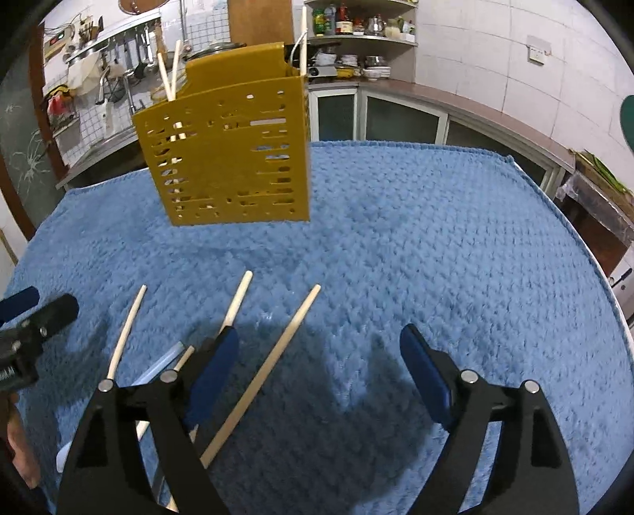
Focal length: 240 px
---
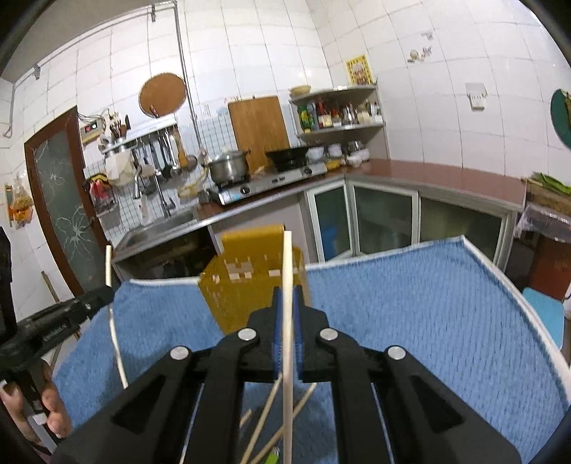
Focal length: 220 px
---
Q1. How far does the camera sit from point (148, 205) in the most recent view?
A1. 1347 mm

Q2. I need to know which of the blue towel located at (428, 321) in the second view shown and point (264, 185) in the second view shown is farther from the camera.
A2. Point (264, 185) in the second view shown

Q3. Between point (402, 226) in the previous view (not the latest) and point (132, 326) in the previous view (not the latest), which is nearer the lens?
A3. Point (132, 326) in the previous view (not the latest)

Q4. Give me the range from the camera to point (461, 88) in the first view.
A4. 1026 mm

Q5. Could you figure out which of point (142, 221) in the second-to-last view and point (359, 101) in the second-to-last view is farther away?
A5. Point (359, 101) in the second-to-last view

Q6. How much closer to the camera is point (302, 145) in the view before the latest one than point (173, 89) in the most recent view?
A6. 1008 mm

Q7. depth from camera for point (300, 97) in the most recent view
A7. 1531 mm

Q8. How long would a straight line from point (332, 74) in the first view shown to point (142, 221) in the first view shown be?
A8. 1243 mm

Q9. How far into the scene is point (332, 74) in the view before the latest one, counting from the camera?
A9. 1009 mm

